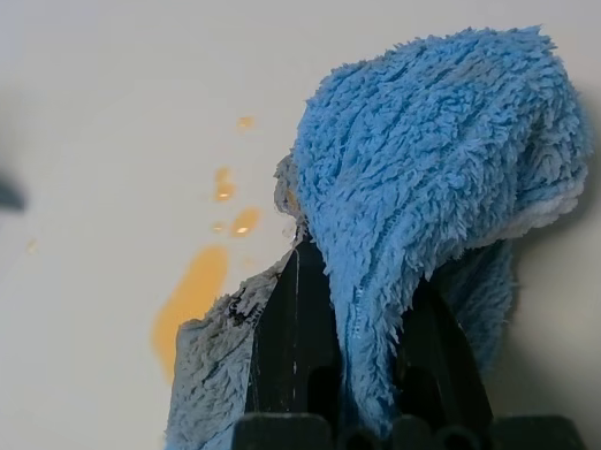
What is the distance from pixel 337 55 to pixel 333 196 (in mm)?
113

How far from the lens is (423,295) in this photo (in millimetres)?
89

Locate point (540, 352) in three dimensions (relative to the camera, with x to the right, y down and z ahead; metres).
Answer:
(0.063, 0.033, 0.116)

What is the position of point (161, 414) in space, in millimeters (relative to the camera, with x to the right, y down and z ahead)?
(-50, 69, 165)

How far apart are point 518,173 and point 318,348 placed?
6.1 centimetres

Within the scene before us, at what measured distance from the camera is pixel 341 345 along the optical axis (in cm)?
8.4

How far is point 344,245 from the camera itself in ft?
0.298

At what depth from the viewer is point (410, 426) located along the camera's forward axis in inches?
2.50

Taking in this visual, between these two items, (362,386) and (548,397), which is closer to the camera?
(362,386)

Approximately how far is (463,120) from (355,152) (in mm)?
24

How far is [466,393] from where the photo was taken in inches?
2.90

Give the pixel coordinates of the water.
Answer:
(191, 294)

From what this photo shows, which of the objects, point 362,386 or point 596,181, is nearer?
point 362,386

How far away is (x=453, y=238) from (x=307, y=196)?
0.108 ft

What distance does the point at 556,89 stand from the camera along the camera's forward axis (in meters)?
0.098

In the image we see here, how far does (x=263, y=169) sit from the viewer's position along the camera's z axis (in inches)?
7.37

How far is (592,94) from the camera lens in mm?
128
